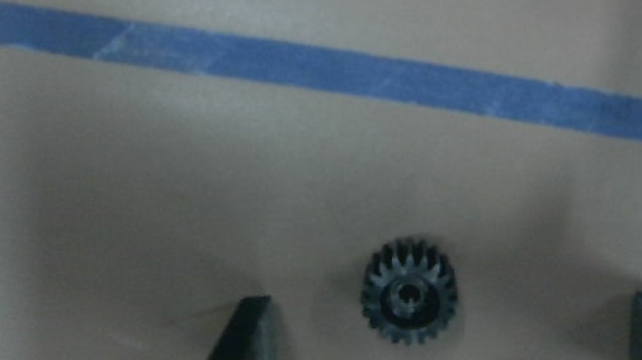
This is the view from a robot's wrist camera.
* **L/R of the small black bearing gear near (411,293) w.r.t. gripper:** Left.
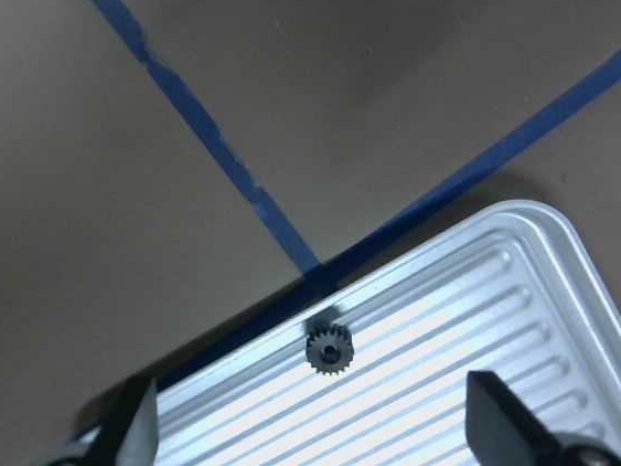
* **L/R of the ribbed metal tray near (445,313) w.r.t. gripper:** Right.
